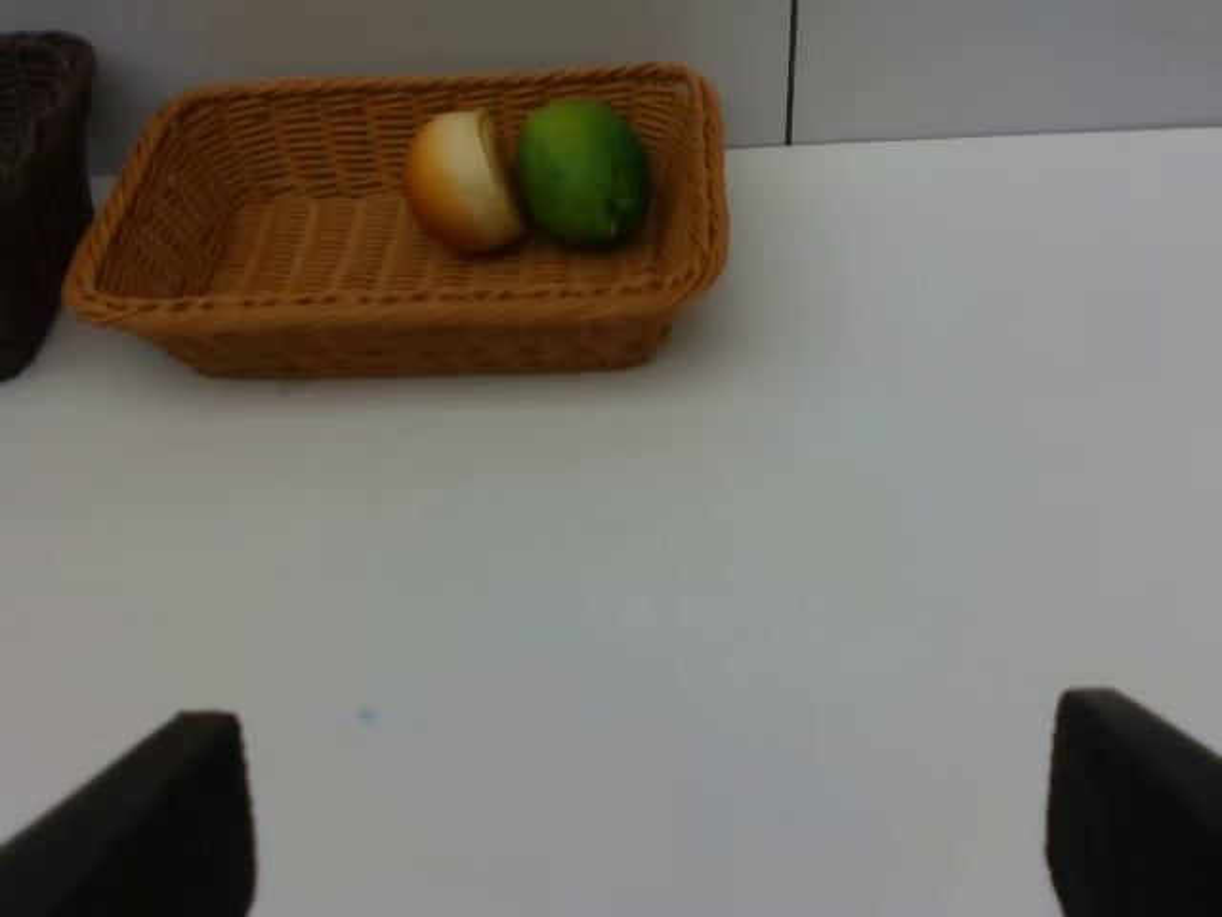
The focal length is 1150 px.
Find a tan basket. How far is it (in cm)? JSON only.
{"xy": [256, 243], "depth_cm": 58.5}
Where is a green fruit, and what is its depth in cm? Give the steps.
Position in the image: (583, 161)
Endpoints: (583, 100), (583, 245)
Apparent size = 245 − 100 = 145 px
Actual size ≈ 6.7 cm
Depth = focal length × actual size / apparent size = 1150 × 6.7 / 145 = 53.1 cm
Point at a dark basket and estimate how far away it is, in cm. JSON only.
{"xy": [44, 65], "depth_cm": 56.6}
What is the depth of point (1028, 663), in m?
0.395
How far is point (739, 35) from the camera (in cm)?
58.5
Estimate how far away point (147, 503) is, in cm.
47.9
